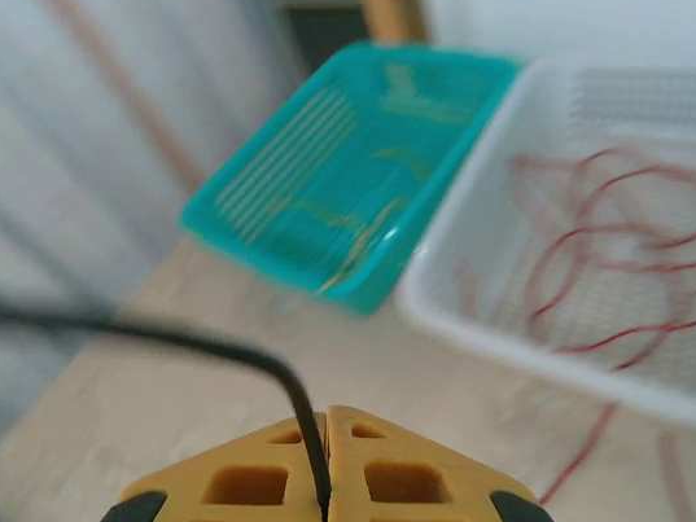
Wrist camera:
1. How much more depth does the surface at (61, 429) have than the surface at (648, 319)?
13.2 cm
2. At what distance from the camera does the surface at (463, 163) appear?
49.7 cm
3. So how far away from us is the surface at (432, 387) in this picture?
46.9 cm
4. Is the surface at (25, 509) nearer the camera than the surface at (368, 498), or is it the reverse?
the surface at (368, 498)
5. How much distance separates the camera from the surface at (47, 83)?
57.9 cm
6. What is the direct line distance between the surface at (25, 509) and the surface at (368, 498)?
61.7 cm
